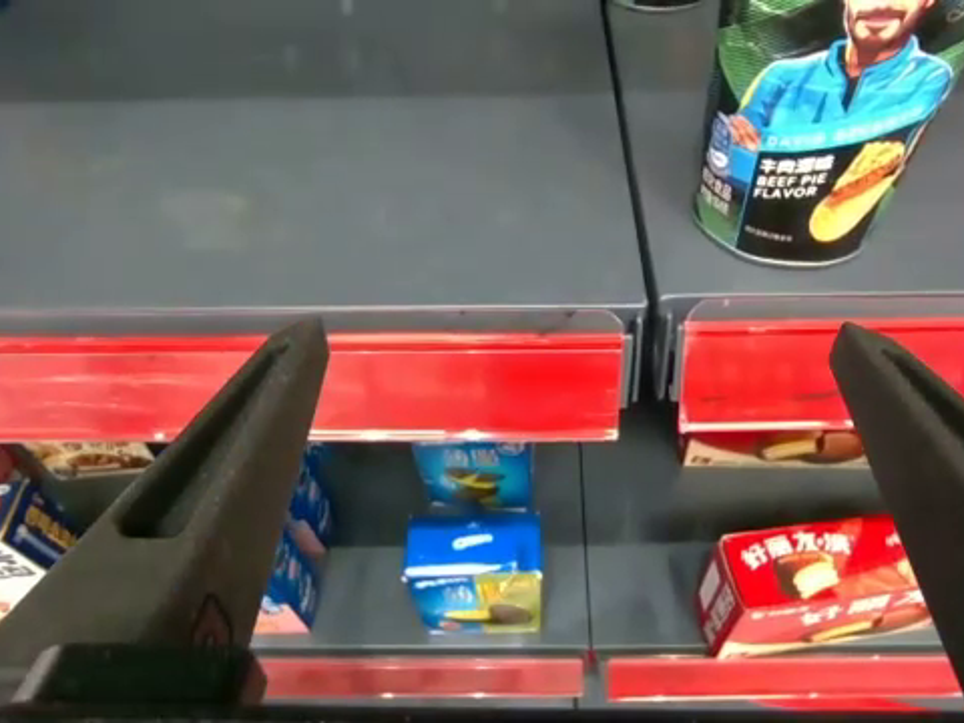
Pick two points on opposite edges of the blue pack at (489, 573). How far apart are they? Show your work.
Real size ≈ 9.6 cm
Endpoints: (404, 573), (541, 573)
Size in pixels = 541 − 404 = 137 px
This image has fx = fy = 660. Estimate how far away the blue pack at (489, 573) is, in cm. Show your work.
Depth = focal length × real size / size in pixels = 660 × 9.6 / 137 = 46.2 cm
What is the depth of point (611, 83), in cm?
31.3
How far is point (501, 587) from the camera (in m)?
0.478
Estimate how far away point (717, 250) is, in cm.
24.2
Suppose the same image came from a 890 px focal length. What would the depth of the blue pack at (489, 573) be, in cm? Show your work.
Depth = focal length × real size / size in pixels = 890 × 9.6 / 137 = 62.4 cm
